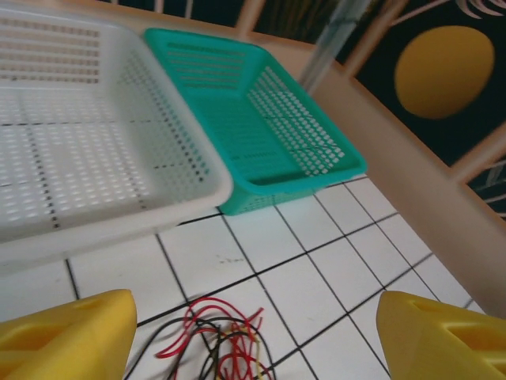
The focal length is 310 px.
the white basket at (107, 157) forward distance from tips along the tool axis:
13.0 inches
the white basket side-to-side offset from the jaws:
left by 7.9 inches
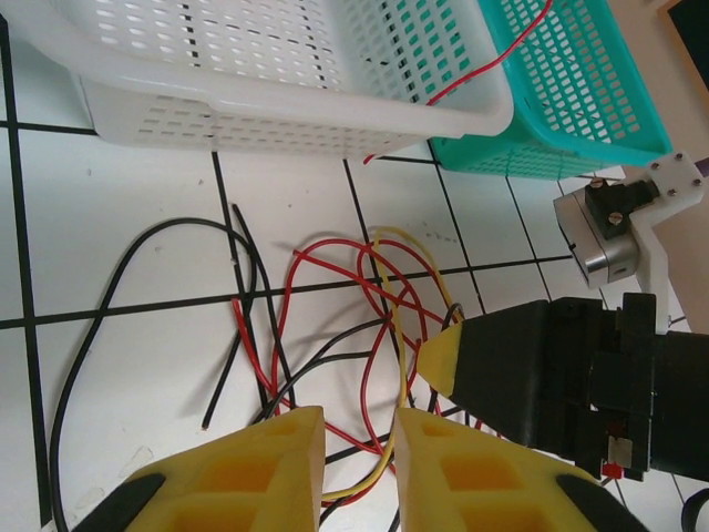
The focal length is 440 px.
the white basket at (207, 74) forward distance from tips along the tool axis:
4.1 inches
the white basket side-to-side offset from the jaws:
left by 2.2 inches
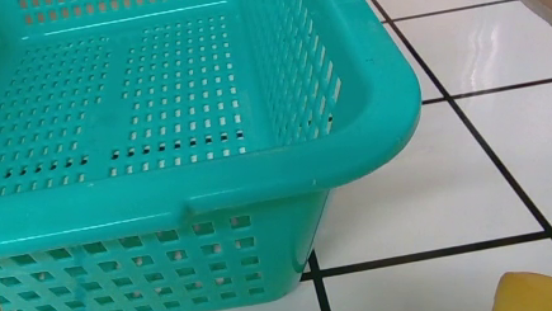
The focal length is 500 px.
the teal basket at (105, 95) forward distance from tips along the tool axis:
9.5 inches
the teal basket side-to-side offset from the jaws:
left by 3.4 inches
